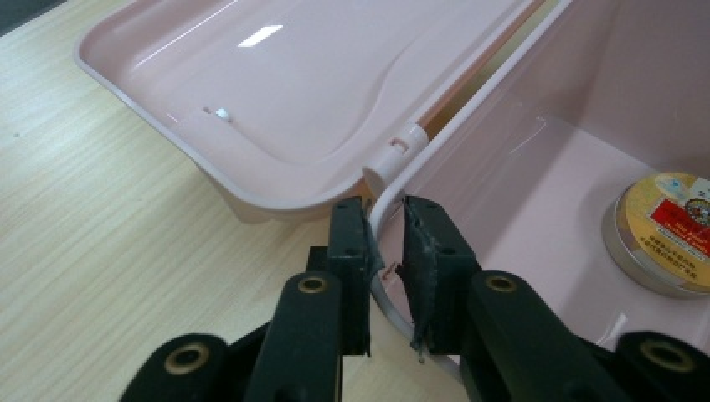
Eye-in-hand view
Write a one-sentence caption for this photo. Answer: A black gripper closes around the rim of an open pink box with a round tin inside.
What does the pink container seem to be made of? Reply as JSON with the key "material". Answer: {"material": "plastic"}
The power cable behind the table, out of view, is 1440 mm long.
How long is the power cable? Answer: The power cable is 1440 mm long.
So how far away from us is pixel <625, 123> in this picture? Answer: 23.2 cm
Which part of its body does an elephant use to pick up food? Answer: An elephant picks up food with its trunk.
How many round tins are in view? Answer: Just one
